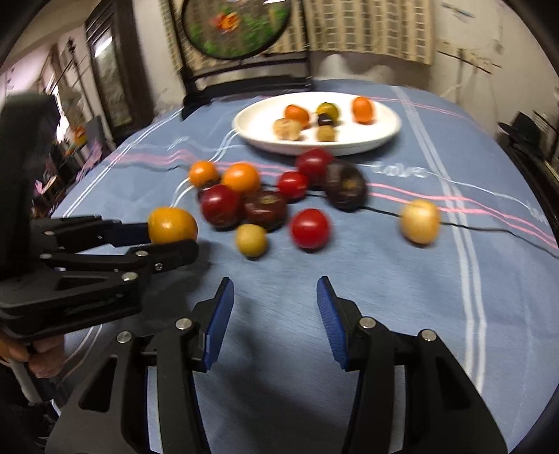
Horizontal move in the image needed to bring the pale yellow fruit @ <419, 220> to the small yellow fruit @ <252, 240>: left.
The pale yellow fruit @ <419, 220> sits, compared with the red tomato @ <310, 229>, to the right in the photo.
